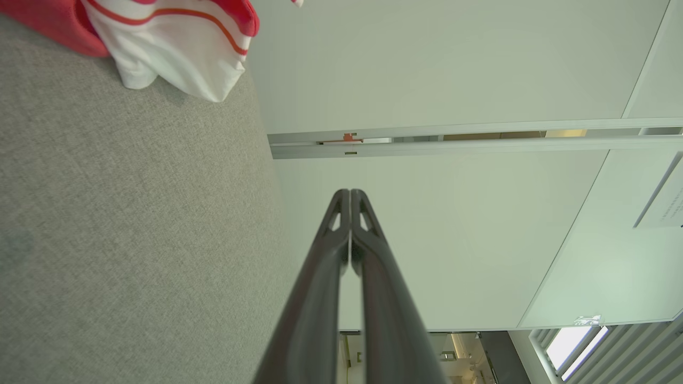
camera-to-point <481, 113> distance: 69 cm
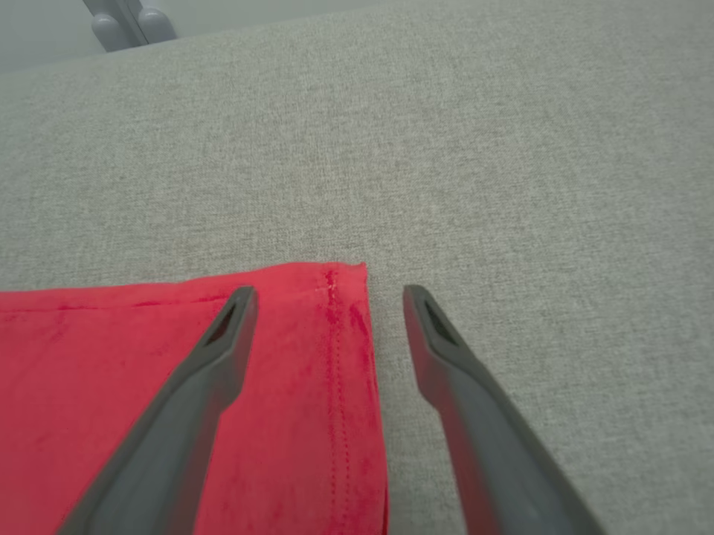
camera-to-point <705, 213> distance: 17 cm
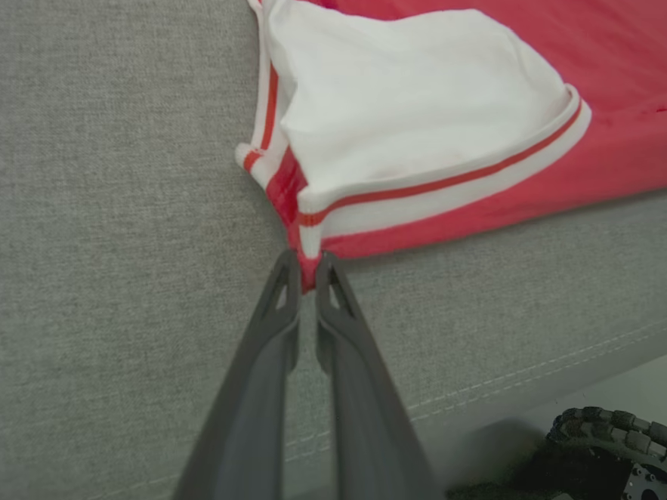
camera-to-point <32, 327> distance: 11 cm
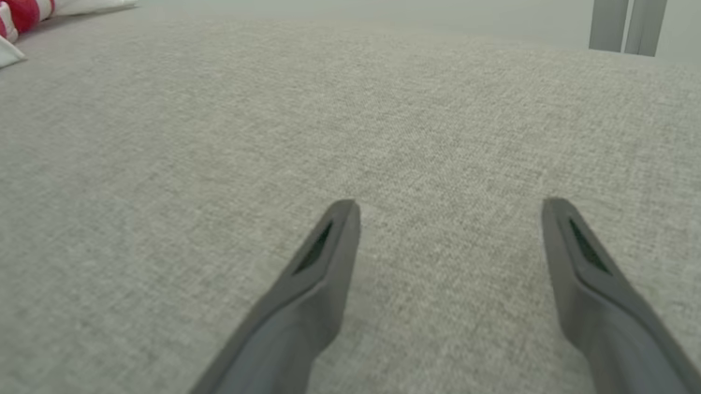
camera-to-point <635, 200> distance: 12 cm
